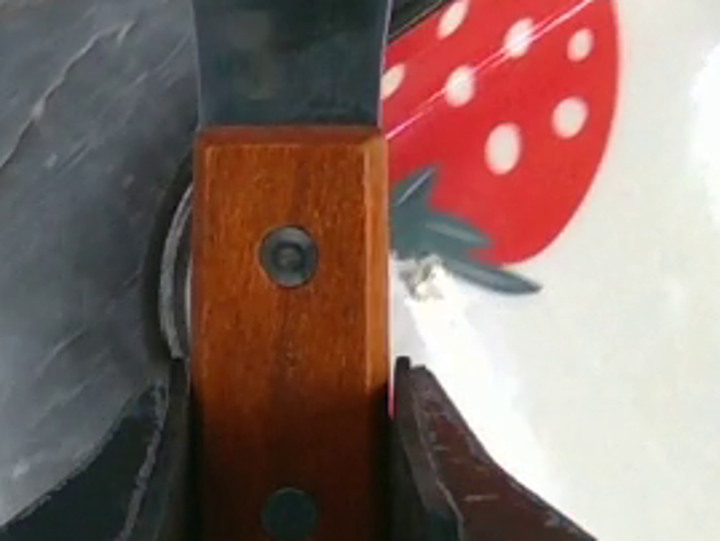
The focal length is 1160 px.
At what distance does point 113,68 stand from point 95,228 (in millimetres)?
32

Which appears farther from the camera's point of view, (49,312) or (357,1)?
(49,312)

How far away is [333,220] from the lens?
12.5 centimetres

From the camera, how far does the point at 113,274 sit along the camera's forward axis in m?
0.226

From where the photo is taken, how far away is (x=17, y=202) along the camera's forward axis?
0.727 ft

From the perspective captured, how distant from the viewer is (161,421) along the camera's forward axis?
0.401 ft

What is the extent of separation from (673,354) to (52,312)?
130 millimetres

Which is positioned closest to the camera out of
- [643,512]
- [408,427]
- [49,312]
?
[408,427]

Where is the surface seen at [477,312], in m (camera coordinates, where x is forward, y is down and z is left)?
(0.241, 0.009, -0.024)

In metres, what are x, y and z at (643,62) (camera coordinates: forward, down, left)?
(0.251, -0.045, -0.061)

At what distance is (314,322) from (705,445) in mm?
152

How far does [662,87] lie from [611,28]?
0.017 m

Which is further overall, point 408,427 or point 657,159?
point 657,159

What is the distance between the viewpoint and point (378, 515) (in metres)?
0.131

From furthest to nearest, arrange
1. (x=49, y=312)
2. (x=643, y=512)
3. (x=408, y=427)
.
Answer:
(x=643, y=512), (x=49, y=312), (x=408, y=427)

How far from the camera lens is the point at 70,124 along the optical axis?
0.224 meters

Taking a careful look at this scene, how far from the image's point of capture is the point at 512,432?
242 mm

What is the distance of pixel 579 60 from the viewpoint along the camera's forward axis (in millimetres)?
248

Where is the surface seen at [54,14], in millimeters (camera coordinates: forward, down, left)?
(224, -50, 60)

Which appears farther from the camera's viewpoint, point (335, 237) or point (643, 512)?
point (643, 512)

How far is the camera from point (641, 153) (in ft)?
0.824

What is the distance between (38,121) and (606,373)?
12.7cm

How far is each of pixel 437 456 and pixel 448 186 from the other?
0.132m
